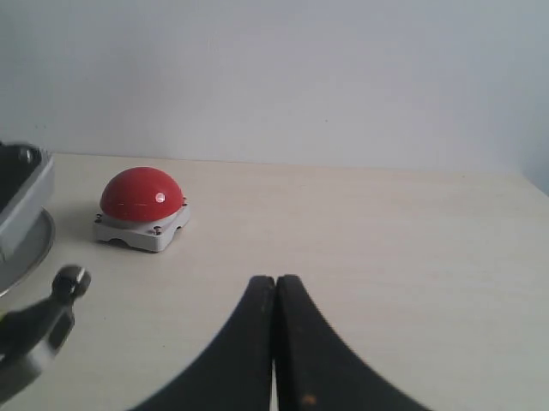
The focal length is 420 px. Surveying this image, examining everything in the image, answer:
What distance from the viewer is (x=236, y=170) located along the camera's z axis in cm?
67.3

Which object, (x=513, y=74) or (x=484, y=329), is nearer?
(x=484, y=329)

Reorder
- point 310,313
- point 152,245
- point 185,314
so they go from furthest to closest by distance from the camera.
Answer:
point 152,245
point 185,314
point 310,313

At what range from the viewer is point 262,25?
23.20 inches

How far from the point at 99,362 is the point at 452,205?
48.9 centimetres

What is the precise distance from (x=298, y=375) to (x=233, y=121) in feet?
2.004

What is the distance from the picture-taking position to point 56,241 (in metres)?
0.480

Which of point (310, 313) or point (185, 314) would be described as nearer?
point (310, 313)

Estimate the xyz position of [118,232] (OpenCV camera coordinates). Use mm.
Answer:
(-169, 47, 466)

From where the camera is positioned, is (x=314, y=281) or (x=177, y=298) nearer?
(x=177, y=298)

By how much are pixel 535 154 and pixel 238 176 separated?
0.478 meters

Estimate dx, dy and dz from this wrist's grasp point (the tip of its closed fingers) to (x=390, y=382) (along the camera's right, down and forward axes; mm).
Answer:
(91, 119, 216)

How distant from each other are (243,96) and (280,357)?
57.5 cm

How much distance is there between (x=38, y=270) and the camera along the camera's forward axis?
435 millimetres

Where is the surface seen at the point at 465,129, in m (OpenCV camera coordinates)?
(0.300, -0.093, 0.665)

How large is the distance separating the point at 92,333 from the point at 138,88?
392mm

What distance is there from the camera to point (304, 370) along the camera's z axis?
7.2cm

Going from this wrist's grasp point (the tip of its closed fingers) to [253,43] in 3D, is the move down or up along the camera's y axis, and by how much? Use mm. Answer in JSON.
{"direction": "up", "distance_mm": 242}

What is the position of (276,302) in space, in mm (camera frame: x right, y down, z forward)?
(1, 27, 99)

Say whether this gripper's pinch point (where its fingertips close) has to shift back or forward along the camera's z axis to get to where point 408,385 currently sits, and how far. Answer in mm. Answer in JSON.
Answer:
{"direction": "forward", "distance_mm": 214}

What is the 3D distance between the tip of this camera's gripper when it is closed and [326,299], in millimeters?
310

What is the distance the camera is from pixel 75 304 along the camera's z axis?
39.4cm

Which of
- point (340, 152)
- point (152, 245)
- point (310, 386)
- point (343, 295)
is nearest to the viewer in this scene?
point (310, 386)

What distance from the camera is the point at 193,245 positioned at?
0.486m

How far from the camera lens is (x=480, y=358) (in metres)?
0.362

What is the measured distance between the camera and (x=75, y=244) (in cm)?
47.7

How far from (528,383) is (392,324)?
112 mm
